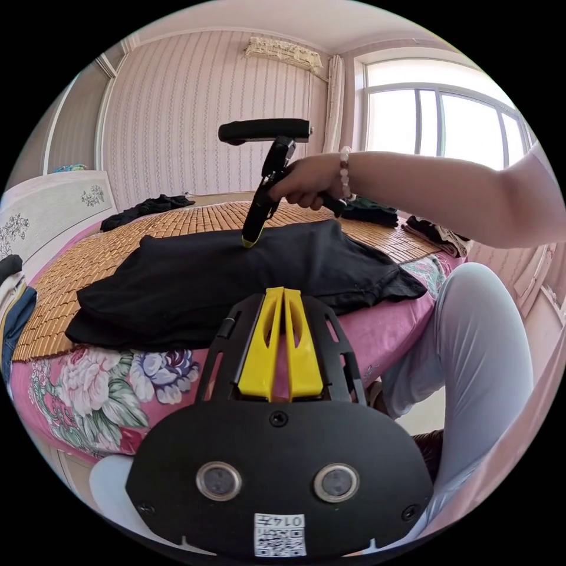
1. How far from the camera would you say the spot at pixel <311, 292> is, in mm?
238 mm
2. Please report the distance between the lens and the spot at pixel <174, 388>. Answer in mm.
124 mm
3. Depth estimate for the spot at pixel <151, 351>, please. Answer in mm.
145 mm
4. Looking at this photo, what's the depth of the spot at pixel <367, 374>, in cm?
20.4 cm
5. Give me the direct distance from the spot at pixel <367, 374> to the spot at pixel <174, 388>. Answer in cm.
24.4 cm
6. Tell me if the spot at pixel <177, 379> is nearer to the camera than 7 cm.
No
